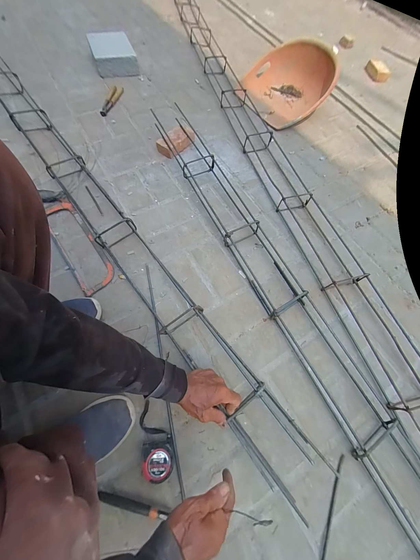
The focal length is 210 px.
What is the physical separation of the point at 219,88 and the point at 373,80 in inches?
34.13

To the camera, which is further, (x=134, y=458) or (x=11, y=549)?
(x=134, y=458)

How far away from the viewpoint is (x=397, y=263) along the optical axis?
704 millimetres

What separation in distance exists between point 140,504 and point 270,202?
0.912 metres

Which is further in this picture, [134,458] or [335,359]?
[335,359]

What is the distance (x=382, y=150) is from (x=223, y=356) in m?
1.151

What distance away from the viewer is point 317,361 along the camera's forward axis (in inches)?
22.36

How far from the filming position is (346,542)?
1.414ft

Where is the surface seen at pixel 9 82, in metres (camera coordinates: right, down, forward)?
(-0.909, -0.896, 0.946)

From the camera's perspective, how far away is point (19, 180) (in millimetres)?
239

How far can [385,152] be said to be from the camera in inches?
37.18

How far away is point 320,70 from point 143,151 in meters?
0.939

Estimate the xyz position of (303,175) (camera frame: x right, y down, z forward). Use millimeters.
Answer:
(383, -428, 854)

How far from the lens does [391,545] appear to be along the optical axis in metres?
0.433

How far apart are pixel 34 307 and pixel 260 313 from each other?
0.512m

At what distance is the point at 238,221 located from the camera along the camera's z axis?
74.6cm

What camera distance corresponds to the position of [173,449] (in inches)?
18.38

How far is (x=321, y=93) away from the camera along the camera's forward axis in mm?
1020

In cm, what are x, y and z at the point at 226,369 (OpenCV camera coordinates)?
(4.4, 23.7, 55.2)

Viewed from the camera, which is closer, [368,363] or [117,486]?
[117,486]

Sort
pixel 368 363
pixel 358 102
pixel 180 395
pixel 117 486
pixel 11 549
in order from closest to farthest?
pixel 11 549 < pixel 180 395 < pixel 117 486 < pixel 368 363 < pixel 358 102

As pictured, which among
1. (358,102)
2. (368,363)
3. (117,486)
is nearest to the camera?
(117,486)

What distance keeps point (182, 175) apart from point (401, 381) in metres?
0.940
